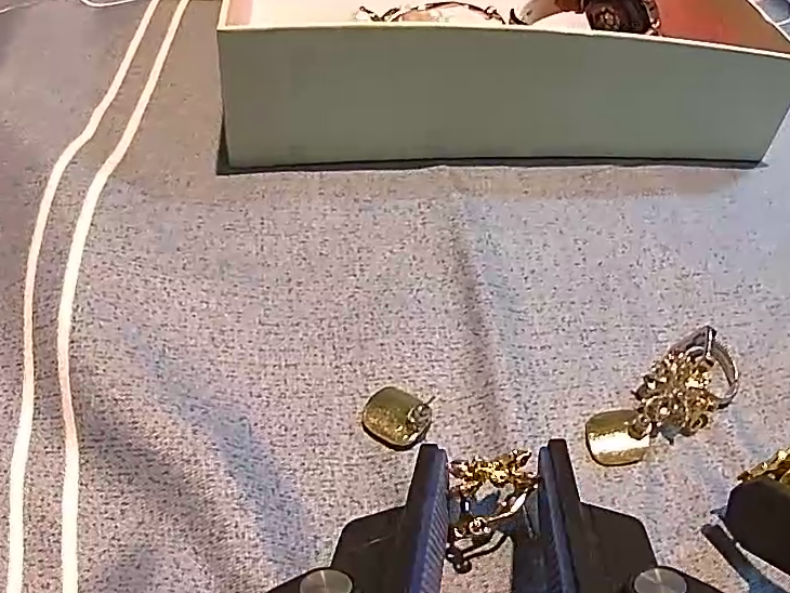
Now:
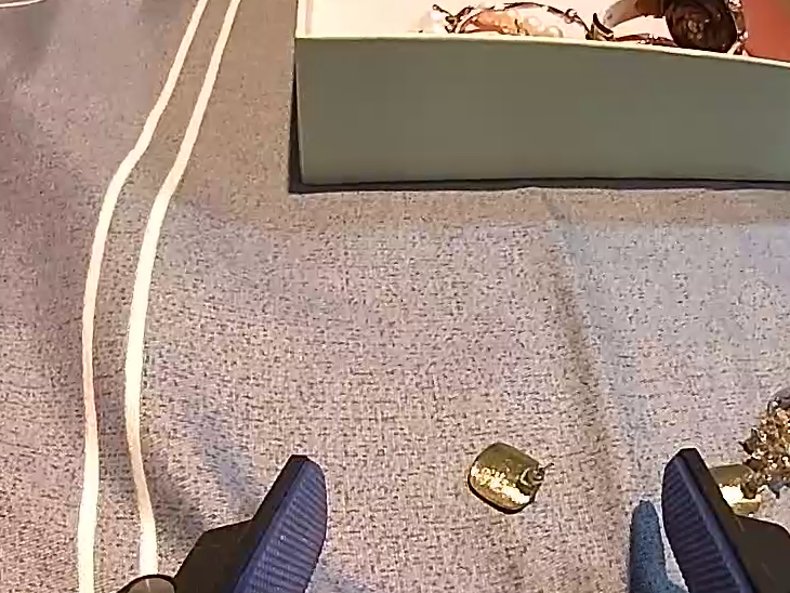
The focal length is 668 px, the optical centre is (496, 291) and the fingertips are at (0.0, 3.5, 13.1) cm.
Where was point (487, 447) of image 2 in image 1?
[380, 391]
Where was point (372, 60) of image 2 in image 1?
[290, 49]
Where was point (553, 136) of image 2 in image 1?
[459, 117]
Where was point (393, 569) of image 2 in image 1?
[290, 497]
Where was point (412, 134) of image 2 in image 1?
[327, 117]
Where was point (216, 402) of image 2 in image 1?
[136, 341]
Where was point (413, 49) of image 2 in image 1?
[328, 37]
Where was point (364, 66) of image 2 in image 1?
[283, 56]
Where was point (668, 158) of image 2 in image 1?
[576, 137]
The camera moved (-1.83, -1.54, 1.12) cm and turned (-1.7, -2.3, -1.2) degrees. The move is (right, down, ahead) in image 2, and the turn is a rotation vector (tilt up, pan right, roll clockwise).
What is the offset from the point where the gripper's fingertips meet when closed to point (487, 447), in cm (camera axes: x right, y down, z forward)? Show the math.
Match in image 1: (380, 391)
Lens distortion: small
Without the rotation = (380, 391) rotated by (1.7, 2.3, 1.2) degrees = (406, 368)
Disparity in x = 406 - 487 = -81 px
Pixels from centre = 406 - 496 = -90 px
Depth = (focal length · move right - pixels from centre · move ahead) / disparity = (668 · (-1.83) - (-90) · 1.12) / (-81) = (-1222.44 - (-100.8)) / (-81) = -1121.64 / (-81) = 13.8 cm
Right of the camera = (x - centre x) · depth / focal length = (487 - 496) · 13.8 / 668 = -0.2 cm
Down from the camera = (y - centre y) · depth / focal length = (447 - 291) · 13.8 / 668 = 3.2 cm
From the fingertips = (right, down, depth) - fingertips = (-0.2, 3.2, 13.8) - (0.0, 3.5, 13.1) = (-0.2, -0.3, 0.7) cm
If I closed now, would that point be between the fingertips? maybe
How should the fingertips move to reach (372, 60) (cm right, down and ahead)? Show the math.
Match in image 1: (290, 49)
Lens distortion: too large to triangulate
Estimated depth ≈ 15.3 cm
Right of the camera ≈ -3.0 cm
Down from the camera ≈ -5.6 cm
From the fingertips = (right, down, depth) - fingertips = (-3.0, -5.6, 15.3) - (0.0, 3.5, 13.1) = (-3.0, -9.1, 2.2) cm
If I closed now, would that point be between the fingertips? no
